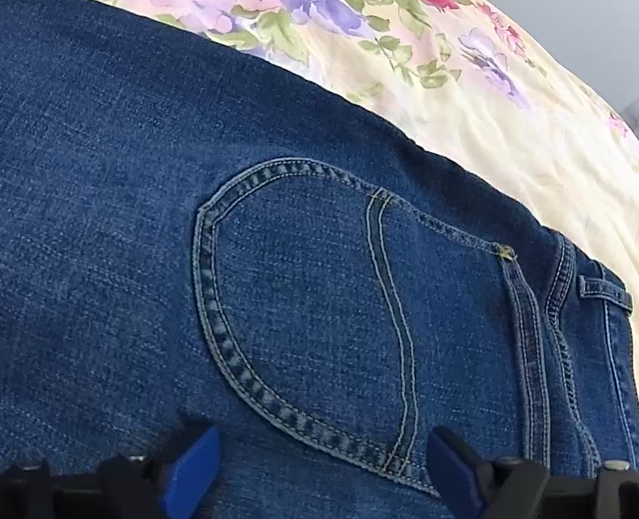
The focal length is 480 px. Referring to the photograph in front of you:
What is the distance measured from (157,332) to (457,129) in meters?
0.268

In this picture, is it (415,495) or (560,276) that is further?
(560,276)

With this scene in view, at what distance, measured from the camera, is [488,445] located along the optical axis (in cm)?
18.5

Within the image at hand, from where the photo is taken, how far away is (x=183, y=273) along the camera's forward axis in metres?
0.158

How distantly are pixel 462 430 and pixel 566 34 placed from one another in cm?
174.9

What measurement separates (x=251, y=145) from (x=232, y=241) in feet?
0.160

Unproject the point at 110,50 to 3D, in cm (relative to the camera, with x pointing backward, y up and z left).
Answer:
(-18.7, 9.5, 9.2)

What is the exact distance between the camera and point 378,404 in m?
0.170

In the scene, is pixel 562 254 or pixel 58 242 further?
pixel 562 254

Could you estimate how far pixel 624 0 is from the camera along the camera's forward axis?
127.7 cm

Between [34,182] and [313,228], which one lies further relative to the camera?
[313,228]

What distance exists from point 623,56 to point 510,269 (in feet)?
5.819

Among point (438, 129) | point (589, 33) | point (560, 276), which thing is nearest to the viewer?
point (560, 276)

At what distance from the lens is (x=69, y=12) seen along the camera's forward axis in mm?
189

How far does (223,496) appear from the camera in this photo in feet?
0.417

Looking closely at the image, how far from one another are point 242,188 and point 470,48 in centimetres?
34.1

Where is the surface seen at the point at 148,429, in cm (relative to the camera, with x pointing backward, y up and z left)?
(-12.5, -4.7, 4.9)

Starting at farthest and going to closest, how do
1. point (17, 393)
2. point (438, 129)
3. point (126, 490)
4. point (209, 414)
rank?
point (438, 129) > point (209, 414) > point (17, 393) > point (126, 490)

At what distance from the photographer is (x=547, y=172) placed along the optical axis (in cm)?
37.5

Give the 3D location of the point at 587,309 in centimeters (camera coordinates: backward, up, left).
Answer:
(-24.8, -2.5, -15.4)

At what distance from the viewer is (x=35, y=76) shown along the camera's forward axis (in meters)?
0.168

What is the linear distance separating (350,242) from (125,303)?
92mm

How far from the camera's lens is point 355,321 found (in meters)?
0.180
